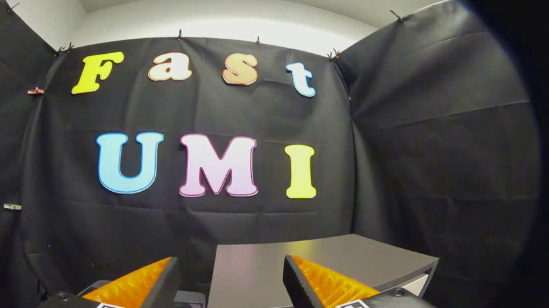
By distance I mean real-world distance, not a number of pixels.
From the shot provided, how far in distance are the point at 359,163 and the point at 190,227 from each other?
0.877 m

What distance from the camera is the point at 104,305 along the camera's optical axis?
4.5 cm

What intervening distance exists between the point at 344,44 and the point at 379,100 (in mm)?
737

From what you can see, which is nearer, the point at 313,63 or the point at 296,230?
the point at 296,230

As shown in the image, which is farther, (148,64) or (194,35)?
(194,35)

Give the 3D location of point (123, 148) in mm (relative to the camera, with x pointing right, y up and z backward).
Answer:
(-601, 39, -715)

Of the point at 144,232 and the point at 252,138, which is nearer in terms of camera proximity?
the point at 144,232

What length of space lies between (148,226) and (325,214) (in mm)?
774

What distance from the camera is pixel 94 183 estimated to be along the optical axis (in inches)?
24.77

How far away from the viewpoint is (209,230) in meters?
0.756

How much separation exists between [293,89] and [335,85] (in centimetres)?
30.5

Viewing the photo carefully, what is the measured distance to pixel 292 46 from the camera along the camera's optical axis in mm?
1227

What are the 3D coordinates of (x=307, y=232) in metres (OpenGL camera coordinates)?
(0.160, -0.395, -0.905)

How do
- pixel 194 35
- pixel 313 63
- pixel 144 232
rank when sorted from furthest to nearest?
pixel 313 63, pixel 194 35, pixel 144 232

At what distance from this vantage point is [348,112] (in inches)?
46.41

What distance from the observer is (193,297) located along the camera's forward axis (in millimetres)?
432

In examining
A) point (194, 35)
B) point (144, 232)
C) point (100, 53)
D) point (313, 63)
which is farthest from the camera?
point (313, 63)

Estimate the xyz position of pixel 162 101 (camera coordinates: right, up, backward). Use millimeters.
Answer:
(-478, 279, -829)

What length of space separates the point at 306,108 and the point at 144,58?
88.6 cm

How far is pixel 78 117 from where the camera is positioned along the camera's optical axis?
65.9cm

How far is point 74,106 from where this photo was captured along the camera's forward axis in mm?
660

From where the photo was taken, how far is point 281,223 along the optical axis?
875mm

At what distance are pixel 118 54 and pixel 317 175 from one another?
1.258 metres
